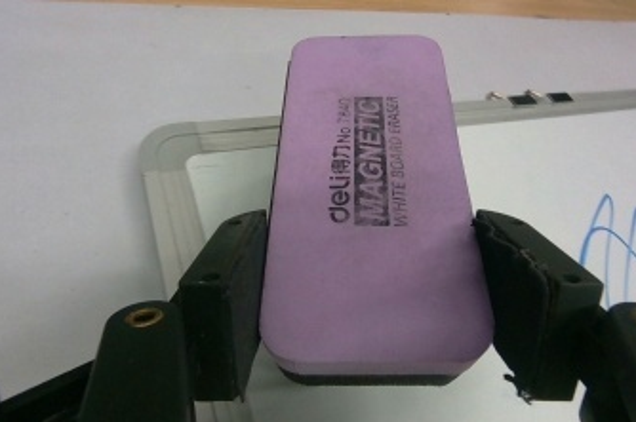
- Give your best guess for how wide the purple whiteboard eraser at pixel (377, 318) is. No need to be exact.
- 4 cm.
